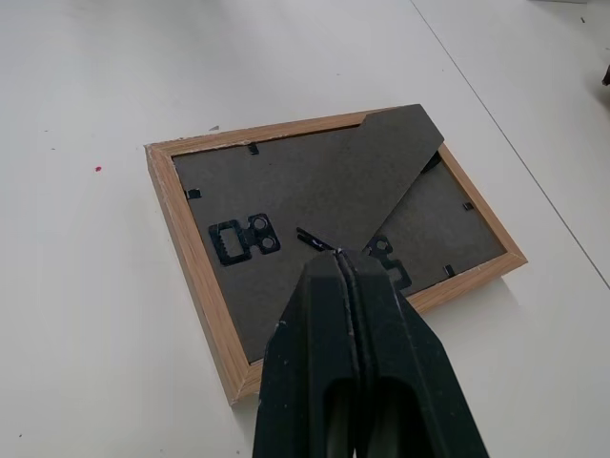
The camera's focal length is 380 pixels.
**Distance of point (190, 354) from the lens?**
~0.155 m

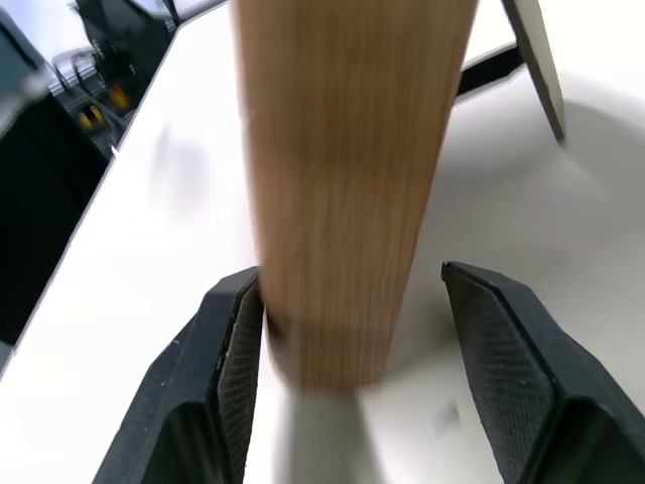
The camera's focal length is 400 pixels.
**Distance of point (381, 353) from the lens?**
~0.096 m

